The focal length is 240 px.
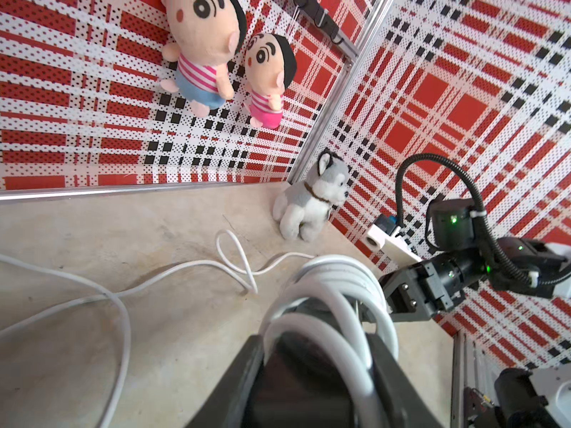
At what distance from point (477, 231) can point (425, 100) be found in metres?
0.508

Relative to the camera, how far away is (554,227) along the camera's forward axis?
519 mm

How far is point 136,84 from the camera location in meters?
0.456

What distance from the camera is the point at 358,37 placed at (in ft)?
2.356

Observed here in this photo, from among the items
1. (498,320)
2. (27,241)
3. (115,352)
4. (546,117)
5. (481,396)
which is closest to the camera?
(115,352)

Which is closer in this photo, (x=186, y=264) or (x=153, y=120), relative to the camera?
(x=186, y=264)

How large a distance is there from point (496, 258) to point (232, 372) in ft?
1.233

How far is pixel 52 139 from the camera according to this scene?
0.437 metres

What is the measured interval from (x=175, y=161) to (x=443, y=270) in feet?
1.977

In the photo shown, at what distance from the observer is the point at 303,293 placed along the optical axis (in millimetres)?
95

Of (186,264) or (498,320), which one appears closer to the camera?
(186,264)

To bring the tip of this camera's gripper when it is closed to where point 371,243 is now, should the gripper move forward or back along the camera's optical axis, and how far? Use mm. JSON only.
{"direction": "forward", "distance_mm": 275}

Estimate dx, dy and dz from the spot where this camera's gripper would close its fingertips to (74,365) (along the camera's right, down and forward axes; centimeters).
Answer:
(-23.5, 10.2, 19.1)

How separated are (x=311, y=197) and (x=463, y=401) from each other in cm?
52.3

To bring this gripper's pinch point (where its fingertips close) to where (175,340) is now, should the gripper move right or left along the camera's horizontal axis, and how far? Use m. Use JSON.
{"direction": "left", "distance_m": 0.157}

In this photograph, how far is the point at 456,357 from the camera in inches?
23.22

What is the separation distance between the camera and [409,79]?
67.9 cm

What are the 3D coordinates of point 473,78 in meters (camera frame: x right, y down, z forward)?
(0.501, -0.339, 0.584)

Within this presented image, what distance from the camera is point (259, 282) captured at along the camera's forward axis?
48.4cm

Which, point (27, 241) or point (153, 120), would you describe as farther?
point (153, 120)

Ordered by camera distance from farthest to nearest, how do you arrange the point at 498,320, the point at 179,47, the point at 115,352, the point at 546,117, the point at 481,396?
the point at 498,320 > the point at 546,117 > the point at 481,396 > the point at 179,47 > the point at 115,352

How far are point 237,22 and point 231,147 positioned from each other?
14.23 inches

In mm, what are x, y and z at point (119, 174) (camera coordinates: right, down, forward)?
(-346, -77, 547)

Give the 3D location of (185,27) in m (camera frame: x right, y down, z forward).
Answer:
(-0.139, -0.247, 0.355)

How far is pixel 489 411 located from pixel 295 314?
0.552 m

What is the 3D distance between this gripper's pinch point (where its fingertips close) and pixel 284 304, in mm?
19

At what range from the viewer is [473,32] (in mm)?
572
